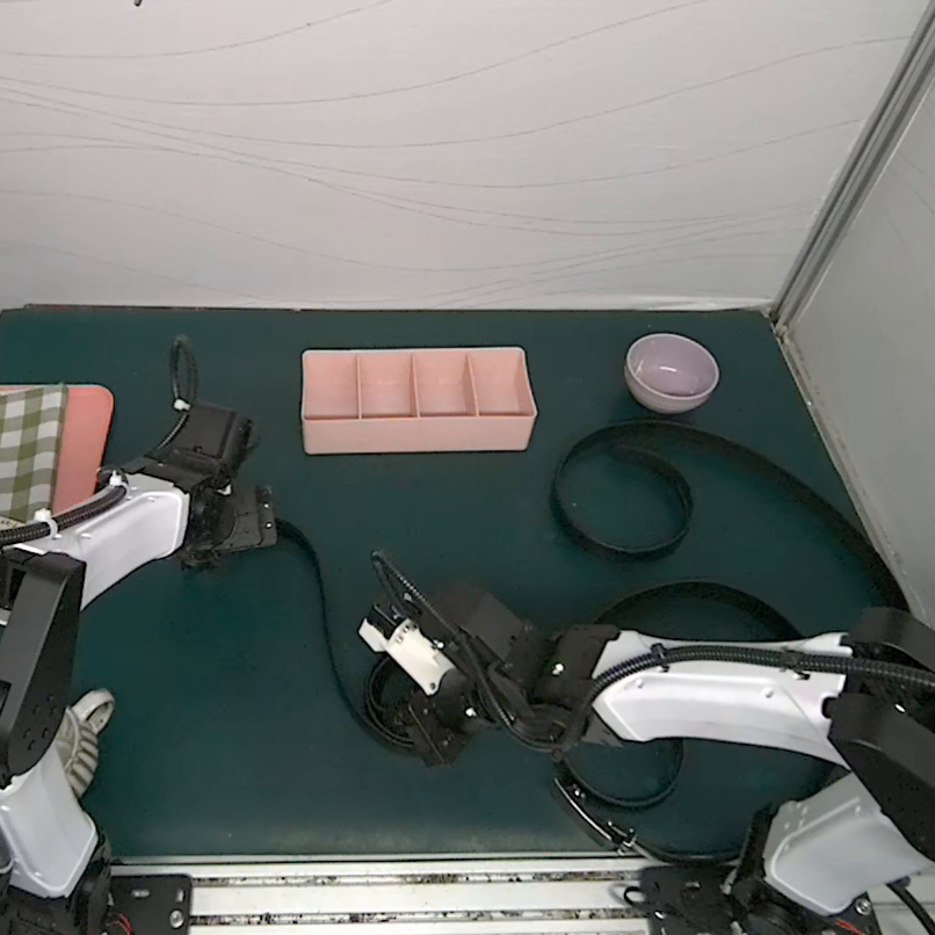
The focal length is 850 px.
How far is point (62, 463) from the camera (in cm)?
106.6
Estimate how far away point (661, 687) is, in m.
0.575
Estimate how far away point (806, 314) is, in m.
1.242
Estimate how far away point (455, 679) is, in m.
0.694
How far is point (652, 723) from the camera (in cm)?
58.2
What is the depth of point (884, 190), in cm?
106.9
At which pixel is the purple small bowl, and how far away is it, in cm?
(675, 371), 113.5 cm
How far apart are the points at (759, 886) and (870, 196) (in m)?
0.843
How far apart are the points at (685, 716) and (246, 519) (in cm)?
47.0
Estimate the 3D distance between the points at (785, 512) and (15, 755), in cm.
90.6
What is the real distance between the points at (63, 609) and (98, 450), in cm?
60.9
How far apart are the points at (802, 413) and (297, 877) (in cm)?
85.3
